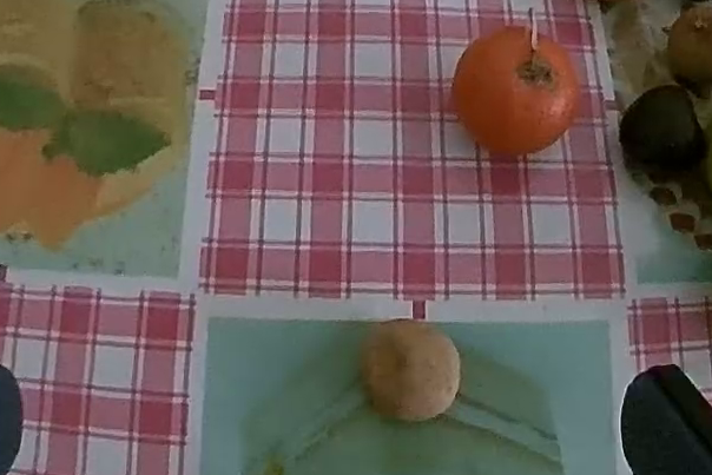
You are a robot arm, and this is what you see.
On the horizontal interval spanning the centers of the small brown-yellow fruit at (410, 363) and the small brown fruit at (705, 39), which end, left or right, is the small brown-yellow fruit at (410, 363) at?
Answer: left
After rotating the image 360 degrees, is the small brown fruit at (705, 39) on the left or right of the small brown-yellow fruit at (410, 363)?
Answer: right
